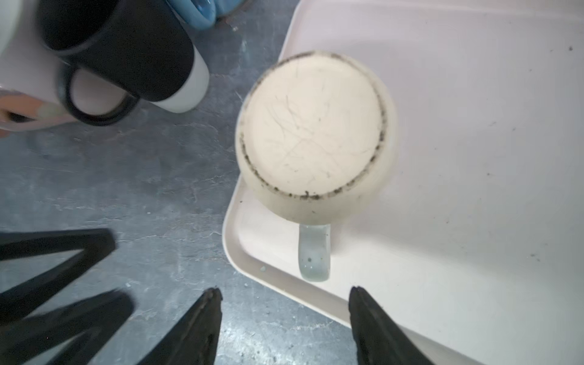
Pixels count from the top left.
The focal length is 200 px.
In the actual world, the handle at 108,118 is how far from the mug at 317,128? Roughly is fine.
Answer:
Roughly 20 centimetres
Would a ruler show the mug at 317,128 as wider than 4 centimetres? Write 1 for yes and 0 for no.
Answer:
1
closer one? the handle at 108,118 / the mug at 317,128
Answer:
The mug
